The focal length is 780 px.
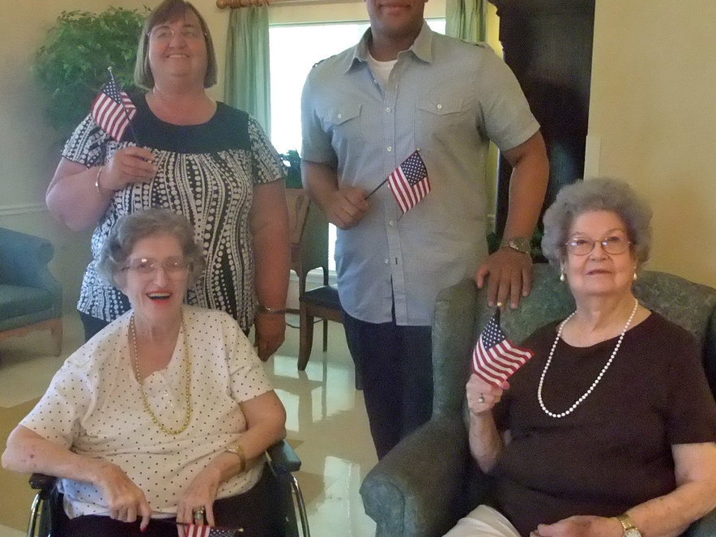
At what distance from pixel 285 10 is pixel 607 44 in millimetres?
4042

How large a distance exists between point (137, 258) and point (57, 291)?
3303mm

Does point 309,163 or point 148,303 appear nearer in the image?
point 148,303

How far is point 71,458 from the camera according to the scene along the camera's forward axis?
157 cm

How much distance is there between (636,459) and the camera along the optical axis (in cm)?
149

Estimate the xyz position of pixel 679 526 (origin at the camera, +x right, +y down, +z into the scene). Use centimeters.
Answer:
(59, 47, 141)

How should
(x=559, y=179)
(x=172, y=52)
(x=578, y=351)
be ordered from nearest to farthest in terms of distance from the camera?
(x=578, y=351)
(x=172, y=52)
(x=559, y=179)

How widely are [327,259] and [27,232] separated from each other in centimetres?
223

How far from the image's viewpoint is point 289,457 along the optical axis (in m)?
1.70

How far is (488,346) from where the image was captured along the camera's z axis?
150 centimetres

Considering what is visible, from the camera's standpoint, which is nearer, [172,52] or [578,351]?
[578,351]

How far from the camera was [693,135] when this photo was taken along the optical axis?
197 cm

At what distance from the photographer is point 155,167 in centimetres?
185

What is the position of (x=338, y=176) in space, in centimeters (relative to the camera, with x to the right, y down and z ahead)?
(-5, -25, 214)

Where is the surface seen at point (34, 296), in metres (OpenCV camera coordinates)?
(-1.87, 0.17, 4.59)

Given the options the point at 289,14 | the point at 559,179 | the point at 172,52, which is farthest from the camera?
the point at 289,14

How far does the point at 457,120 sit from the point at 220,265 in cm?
68

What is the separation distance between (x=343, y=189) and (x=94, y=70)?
11.9 ft

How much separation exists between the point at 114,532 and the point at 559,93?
6.46 feet

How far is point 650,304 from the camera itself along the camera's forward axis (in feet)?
5.96

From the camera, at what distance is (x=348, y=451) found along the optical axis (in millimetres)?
3307

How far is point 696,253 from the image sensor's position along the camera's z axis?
2.01 metres

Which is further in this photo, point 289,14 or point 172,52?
point 289,14
